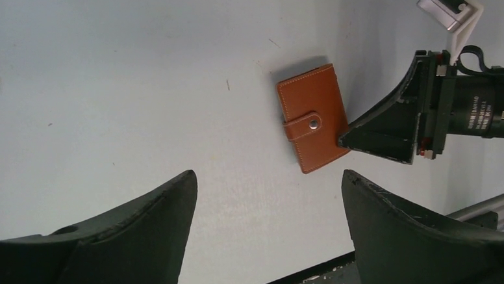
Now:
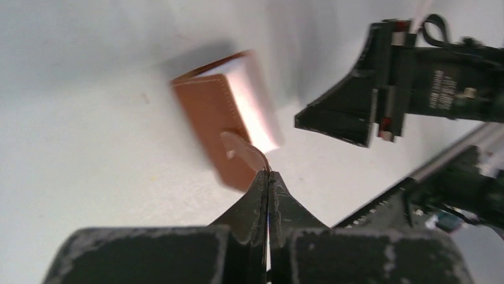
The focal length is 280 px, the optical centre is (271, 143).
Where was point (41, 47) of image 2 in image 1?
[164, 20]
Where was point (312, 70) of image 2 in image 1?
[369, 101]
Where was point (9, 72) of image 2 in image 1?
[133, 33]
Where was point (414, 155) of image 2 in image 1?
[437, 205]
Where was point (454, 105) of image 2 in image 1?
moved
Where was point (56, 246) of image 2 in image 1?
[116, 196]
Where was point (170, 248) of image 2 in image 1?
on the gripper
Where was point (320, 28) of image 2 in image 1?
[385, 66]
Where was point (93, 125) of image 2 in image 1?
[181, 96]
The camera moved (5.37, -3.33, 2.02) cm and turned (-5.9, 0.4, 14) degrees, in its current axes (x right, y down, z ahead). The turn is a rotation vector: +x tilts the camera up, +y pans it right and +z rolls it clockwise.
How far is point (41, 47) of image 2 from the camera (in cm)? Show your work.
Match in image 1: (164, 20)
Lens distortion: small
With the camera's turn undone = (164, 20) rotated by (5.9, -0.4, -14) degrees = (125, 16)
Parallax in x = 125 - 41 = 84 px
Pixels from centre = 125 - 271 = -146 px
Depth = (focal length × move right - pixels from centre × move ahead) / parallax = (280 × 5.37 - (-146) × 2.02) / 84 = (1503.6 - (-294.92)) / 84 = 1798.52 / 84 = 21.4 cm
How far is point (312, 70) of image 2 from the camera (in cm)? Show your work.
Match in image 1: (369, 101)
Lens distortion: small
With the camera's turn undone = (369, 101) rotated by (5.9, -0.4, -14) degrees = (352, 48)
Parallax in x = 352 - 312 = 40 px
Pixels from centre = 352 - 271 = 81 px
Depth = (focal length × move right - pixels from centre × move ahead) / parallax = (280 × 5.37 - 81 × 2.02) / 40 = (1503.6 - 163.62) / 40 = 1339.98 / 40 = 33.5 cm
